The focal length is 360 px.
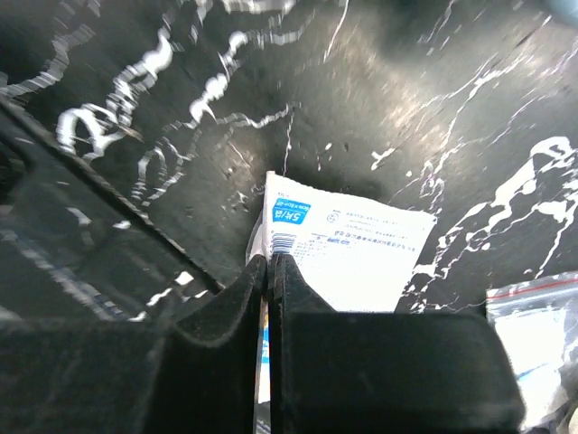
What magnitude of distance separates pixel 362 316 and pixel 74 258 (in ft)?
0.82

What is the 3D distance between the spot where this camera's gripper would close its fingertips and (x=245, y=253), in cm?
8.3

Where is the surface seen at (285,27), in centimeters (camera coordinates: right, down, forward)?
(-0.2, -10.0, 18.4)

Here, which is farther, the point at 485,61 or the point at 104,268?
the point at 104,268

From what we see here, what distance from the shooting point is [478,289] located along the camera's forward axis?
235 mm

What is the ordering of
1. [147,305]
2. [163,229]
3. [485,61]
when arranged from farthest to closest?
[147,305] → [163,229] → [485,61]

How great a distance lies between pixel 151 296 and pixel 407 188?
18.3 centimetres

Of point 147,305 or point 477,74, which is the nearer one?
point 477,74

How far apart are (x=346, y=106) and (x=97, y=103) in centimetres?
14.0

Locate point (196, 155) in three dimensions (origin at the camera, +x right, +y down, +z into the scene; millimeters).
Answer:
(-55, -38, 208)

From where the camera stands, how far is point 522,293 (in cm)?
21.8

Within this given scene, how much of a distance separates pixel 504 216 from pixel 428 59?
106 mm

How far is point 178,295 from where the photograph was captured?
24.3 cm

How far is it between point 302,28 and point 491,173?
0.447ft

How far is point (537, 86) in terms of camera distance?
192mm

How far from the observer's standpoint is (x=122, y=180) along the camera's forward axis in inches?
8.43

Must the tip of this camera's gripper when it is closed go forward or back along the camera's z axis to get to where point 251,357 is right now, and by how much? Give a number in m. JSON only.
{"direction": "back", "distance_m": 0.052}

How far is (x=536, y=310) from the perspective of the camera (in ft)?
0.73

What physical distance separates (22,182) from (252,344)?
0.20 metres

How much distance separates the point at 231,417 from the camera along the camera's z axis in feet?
0.23

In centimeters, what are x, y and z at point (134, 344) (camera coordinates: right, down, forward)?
(-1.4, 1.1, 3.2)

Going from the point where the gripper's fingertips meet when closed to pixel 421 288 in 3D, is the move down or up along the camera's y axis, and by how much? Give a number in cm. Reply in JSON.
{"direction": "down", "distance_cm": 2.9}

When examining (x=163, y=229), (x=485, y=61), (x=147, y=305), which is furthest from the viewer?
(x=147, y=305)

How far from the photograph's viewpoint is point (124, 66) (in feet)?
0.63

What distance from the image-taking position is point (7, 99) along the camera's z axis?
199mm

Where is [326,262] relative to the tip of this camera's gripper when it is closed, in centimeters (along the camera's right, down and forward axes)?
(3.1, 1.0, 7.4)
